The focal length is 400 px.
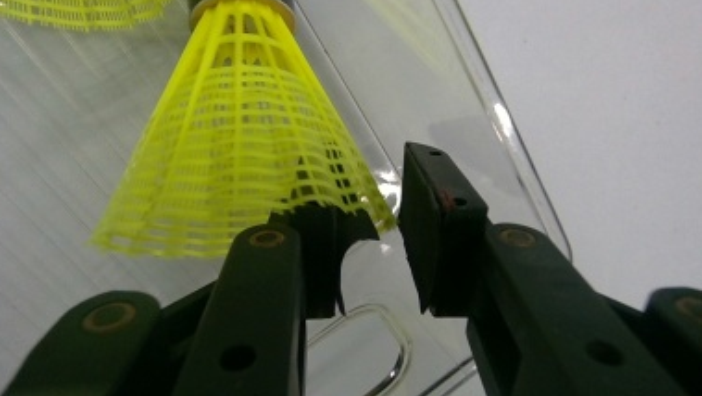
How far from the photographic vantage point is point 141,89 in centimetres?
11.9

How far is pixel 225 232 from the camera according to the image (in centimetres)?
9.3

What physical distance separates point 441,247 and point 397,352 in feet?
0.316

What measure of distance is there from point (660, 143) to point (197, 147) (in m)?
0.195

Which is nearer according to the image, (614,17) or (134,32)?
(134,32)

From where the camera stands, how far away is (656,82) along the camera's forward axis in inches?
6.76

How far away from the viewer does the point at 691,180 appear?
19.0 cm

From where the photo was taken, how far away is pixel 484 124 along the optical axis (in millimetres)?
153

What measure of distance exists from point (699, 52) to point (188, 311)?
0.224 meters

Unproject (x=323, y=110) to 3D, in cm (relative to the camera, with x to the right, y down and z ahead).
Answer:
(-0.7, -2.1, 9.7)

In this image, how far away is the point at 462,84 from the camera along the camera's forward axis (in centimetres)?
14.7

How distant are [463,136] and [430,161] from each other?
61 mm

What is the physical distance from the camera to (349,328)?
154 mm

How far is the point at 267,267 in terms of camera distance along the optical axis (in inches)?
2.81

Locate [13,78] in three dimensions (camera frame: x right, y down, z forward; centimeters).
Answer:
(-9.2, -3.3, 11.0)

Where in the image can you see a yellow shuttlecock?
[236, 139]

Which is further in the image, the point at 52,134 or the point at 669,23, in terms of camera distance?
the point at 669,23

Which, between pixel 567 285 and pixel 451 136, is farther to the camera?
pixel 451 136
